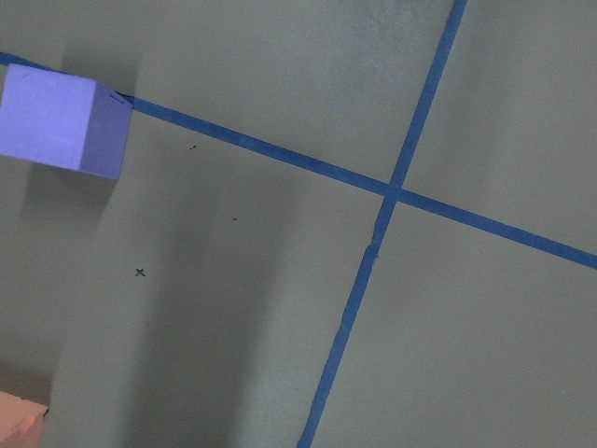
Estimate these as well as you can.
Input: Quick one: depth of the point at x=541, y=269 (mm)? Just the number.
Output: 333
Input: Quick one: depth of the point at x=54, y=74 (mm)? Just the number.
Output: 275
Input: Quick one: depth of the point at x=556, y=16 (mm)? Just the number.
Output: 333
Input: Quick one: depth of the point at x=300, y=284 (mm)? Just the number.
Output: 334
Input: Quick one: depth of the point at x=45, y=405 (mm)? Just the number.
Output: 335
